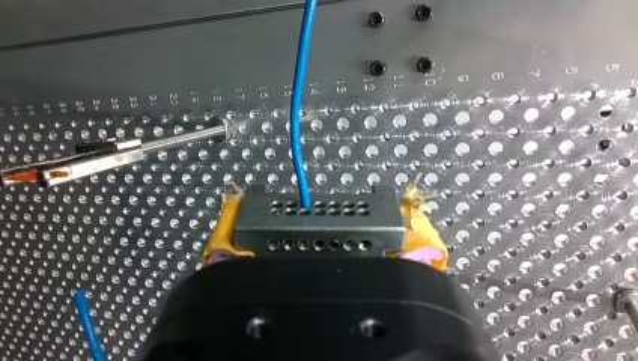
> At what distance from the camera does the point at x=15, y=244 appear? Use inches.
18.8 in, roughly.
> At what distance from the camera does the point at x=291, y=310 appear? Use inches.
3.0 in, roughly.
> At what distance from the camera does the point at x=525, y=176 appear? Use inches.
11.3 in, roughly.
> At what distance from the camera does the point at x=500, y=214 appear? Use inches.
11.7 in, roughly.
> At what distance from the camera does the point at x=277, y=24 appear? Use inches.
12.5 in, roughly.
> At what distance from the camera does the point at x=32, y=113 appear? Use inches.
16.5 in, roughly.
